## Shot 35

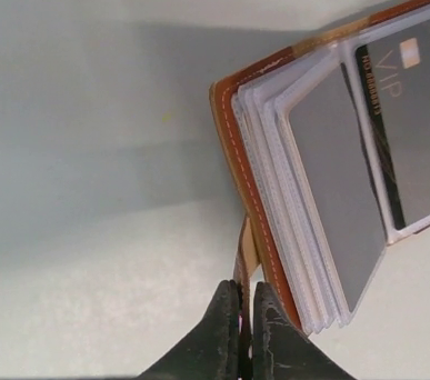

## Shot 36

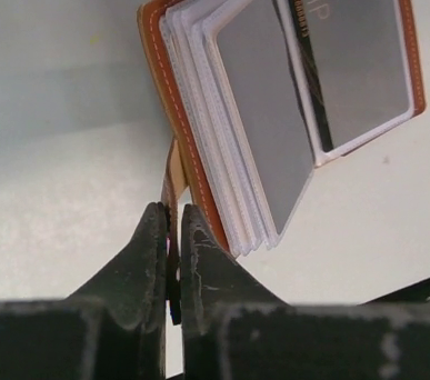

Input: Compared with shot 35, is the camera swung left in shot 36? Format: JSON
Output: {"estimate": "no"}
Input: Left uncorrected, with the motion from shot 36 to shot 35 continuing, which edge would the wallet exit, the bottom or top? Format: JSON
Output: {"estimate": "bottom"}
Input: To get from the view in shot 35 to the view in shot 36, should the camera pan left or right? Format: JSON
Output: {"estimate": "right"}
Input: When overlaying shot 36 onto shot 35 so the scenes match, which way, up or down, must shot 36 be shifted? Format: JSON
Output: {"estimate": "down"}
